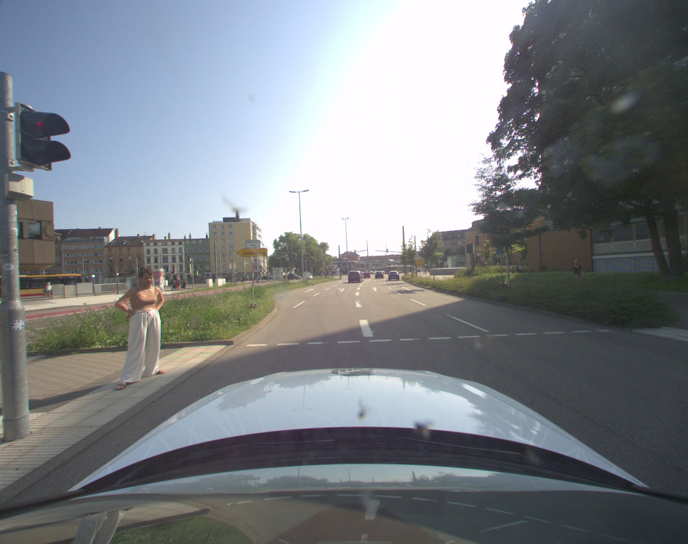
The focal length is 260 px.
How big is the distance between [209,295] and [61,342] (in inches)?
262

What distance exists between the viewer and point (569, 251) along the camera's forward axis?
2653 centimetres

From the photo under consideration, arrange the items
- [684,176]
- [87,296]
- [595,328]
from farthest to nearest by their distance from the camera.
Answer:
[87,296], [684,176], [595,328]

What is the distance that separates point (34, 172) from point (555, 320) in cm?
1063

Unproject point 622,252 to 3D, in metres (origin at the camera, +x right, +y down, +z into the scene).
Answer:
(24.13, -1.59, 22.73)

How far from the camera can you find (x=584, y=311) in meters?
7.05

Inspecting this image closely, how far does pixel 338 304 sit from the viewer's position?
12.4 meters

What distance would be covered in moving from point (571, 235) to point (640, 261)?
224 inches

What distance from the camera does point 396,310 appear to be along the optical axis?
10.1 metres

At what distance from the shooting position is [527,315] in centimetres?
826

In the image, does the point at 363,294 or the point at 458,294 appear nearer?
the point at 458,294

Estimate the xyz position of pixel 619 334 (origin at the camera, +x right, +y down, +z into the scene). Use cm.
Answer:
(604, 141, 574)

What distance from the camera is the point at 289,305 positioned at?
1278 cm

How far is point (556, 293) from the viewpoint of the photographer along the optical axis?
827 centimetres

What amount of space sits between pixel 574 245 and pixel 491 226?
21.9 metres

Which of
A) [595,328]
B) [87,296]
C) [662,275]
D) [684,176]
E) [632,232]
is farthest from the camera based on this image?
[87,296]

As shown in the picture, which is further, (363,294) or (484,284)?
(363,294)

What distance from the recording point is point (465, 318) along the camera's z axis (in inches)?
320

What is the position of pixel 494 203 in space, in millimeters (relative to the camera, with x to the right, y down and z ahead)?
(6328, -2854, 11198)

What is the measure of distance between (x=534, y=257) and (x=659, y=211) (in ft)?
61.5

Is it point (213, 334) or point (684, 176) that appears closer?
point (213, 334)

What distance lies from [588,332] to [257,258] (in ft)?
35.8

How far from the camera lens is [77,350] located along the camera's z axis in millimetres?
5453
